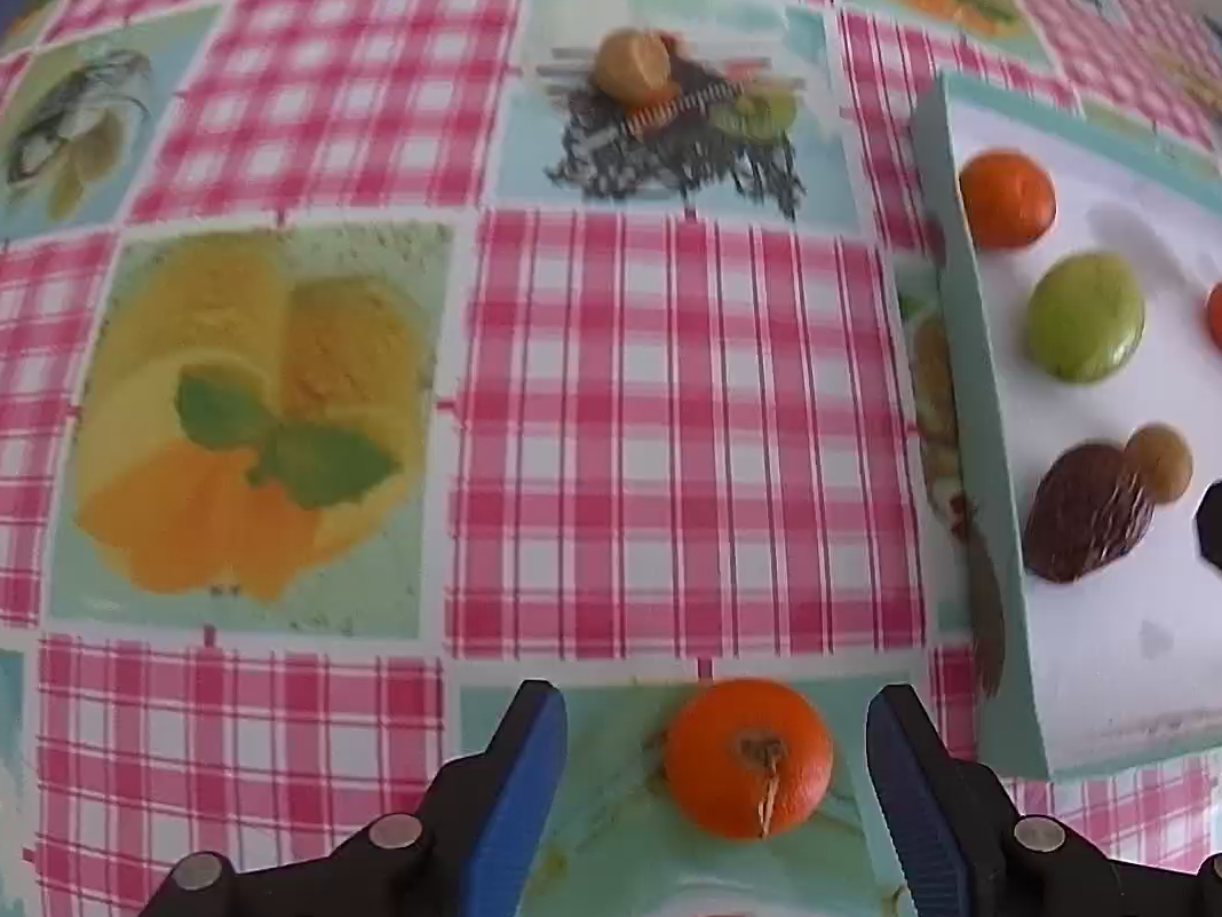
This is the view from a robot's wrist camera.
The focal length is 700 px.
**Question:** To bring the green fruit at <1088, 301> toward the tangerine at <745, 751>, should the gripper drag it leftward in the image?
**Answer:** yes

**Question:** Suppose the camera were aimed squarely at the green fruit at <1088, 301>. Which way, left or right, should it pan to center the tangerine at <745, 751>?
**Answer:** left

